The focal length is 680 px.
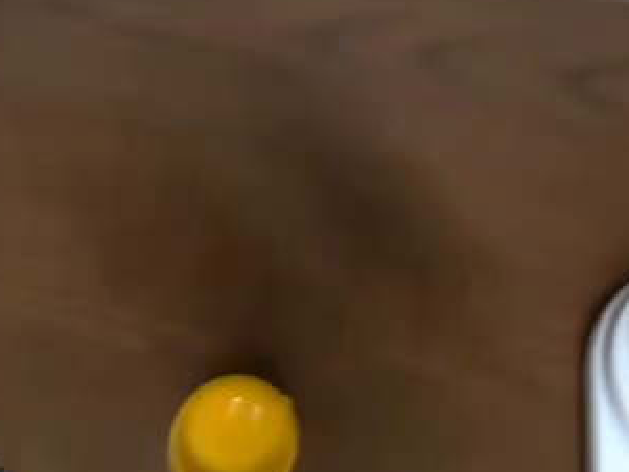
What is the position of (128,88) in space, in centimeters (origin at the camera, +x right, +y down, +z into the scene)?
(-12.9, -10.2, 48.2)

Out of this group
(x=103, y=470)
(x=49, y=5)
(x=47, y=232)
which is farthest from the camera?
(x=49, y=5)

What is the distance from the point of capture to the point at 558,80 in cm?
51.2

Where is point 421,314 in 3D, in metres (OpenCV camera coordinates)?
(0.067, 0.049, 0.422)

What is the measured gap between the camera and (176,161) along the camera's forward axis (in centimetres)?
45.8

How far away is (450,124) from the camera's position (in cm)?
48.7

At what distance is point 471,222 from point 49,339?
27.4 cm

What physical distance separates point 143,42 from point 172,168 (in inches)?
4.28

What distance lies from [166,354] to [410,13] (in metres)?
0.319

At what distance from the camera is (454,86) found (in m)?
0.503

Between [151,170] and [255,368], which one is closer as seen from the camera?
[255,368]

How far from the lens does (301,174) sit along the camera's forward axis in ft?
1.511

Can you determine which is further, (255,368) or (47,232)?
(47,232)

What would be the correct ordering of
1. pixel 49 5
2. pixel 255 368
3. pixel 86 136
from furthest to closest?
pixel 49 5 > pixel 86 136 > pixel 255 368

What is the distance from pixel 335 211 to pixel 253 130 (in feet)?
0.272

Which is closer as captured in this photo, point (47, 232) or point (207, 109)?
point (47, 232)

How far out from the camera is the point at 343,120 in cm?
48.3

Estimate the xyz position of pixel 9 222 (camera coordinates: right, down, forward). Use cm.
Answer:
(-19.0, -0.8, 43.1)

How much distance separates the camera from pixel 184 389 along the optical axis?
0.392m

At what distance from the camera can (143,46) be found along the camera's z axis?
49.8 centimetres

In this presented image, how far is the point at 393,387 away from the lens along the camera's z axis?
400mm

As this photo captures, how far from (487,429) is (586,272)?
0.424ft

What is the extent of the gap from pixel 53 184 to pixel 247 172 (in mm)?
124
